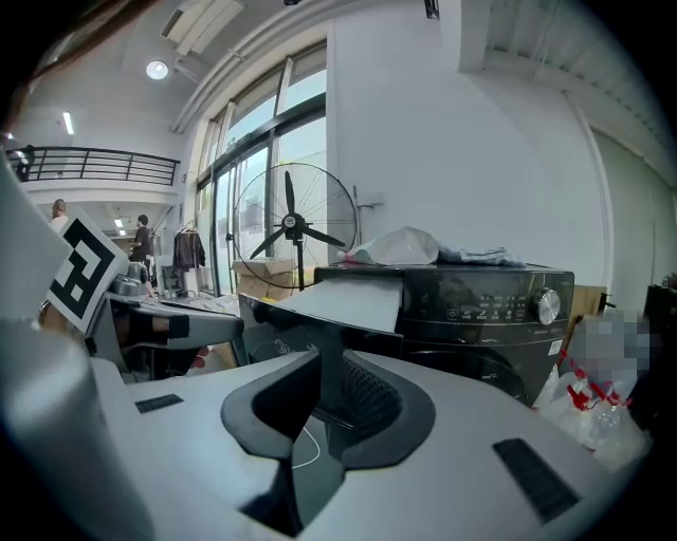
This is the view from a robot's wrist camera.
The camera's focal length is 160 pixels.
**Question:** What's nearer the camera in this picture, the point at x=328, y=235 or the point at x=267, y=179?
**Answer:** Pretty sure it's the point at x=328, y=235.

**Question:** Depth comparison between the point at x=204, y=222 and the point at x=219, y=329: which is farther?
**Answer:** That would be the point at x=204, y=222.

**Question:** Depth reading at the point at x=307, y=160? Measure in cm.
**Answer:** About 148.6 cm.

